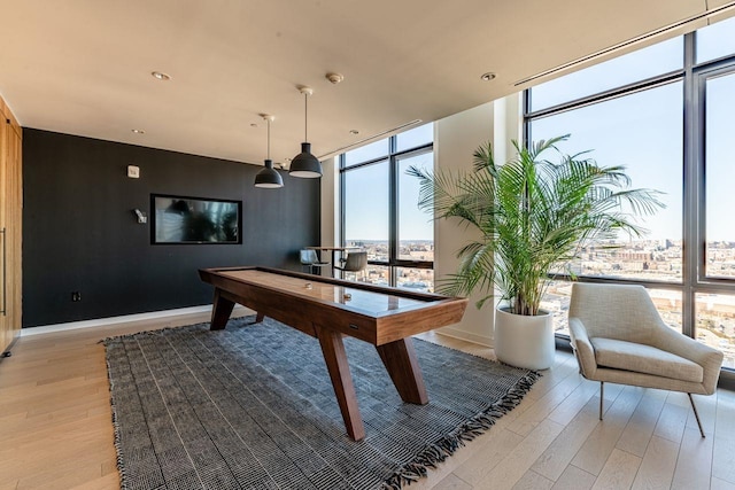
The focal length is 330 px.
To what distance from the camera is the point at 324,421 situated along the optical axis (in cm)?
216

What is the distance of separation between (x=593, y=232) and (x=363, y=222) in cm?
369

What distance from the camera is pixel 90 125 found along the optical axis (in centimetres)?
395

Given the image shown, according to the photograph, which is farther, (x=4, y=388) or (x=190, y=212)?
(x=190, y=212)

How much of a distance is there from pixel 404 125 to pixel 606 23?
2171mm

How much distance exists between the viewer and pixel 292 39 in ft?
7.33

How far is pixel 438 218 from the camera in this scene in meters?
3.99

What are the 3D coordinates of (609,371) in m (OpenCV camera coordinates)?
(1.66, 0.87, 2.26)

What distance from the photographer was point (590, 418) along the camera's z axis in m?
2.22

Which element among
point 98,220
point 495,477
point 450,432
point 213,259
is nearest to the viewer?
point 495,477

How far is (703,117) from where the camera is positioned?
275cm

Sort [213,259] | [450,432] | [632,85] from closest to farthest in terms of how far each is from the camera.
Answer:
[450,432] → [632,85] → [213,259]

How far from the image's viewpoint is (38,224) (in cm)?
407

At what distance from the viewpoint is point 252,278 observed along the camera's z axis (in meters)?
3.70

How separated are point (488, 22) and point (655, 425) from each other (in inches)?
110

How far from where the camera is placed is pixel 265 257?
602 cm

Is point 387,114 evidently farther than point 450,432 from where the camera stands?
Yes

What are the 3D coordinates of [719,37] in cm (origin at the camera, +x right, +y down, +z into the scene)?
(289, -171, 269)

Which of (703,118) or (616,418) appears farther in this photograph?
(703,118)

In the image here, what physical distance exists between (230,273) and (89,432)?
2.19 meters

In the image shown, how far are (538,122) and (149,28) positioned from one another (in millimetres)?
3709

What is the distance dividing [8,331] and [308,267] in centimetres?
402

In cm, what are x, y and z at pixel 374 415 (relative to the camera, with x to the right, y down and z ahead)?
(5, 117, 223)
